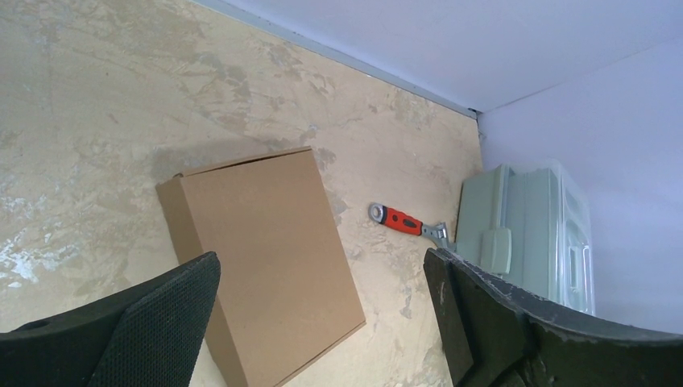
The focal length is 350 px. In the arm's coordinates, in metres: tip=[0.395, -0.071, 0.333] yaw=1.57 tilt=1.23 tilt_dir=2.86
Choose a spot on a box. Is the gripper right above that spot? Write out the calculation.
Box: at (245, 205)
Where the gripper would land: (159, 281)
Offset right in the image ~ 0.065 m
Offset up in the image ~ 0.085 m
Image right, in the arm's axes = (cos(yaw), sin(yaw)) = (cos(1.57), sin(1.57)) = (0.001, 1.000)
Image up, in the arm's axes = (-sin(yaw), cos(yaw)) = (-1.000, 0.001)
Move = offset right * image right + offset up * image up = 0.065 * (0.001, 1.000) + 0.085 * (-1.000, 0.001) = (-0.085, 0.065) m
New position = tip + move = (0.395, -0.071) + (-0.085, 0.065) = (0.310, -0.006) m
Distance to move = sqrt((-0.085)**2 + 0.065**2) = 0.107 m
Lined up (within 0.02 m)? 0.107 >= 0.02, so no
